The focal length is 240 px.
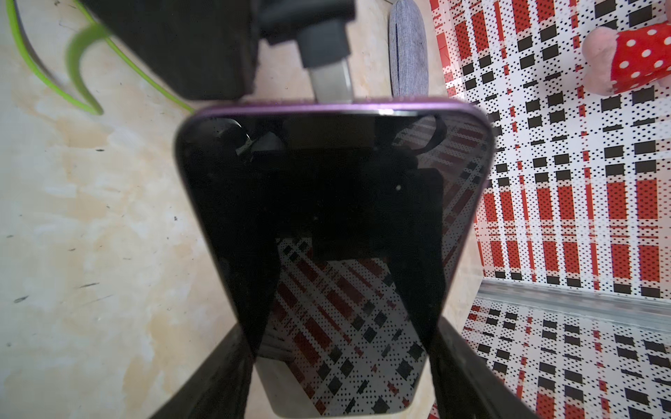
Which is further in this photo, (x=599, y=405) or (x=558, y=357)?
(x=558, y=357)

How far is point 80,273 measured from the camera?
0.412 feet

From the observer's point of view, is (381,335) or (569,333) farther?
(569,333)

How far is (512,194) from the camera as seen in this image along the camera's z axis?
540 millimetres

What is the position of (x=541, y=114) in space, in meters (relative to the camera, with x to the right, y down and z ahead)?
(0.407, -0.171, 0.470)

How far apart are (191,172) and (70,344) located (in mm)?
139

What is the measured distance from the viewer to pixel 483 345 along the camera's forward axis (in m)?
0.51

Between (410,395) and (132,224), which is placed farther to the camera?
(132,224)

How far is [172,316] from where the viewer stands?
0.497 feet

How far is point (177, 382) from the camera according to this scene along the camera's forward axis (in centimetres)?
15.1

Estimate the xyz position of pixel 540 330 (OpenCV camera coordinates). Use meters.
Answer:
(0.431, 0.247, 0.498)

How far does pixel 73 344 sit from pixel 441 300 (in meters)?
0.18

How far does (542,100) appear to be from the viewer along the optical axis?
46.1 centimetres

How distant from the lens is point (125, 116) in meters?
0.14

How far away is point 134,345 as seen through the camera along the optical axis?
0.452ft

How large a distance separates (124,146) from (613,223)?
2.365 ft

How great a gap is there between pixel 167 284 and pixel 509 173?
2.097 ft

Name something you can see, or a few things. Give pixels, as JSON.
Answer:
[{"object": "phone", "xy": [327, 199]}]
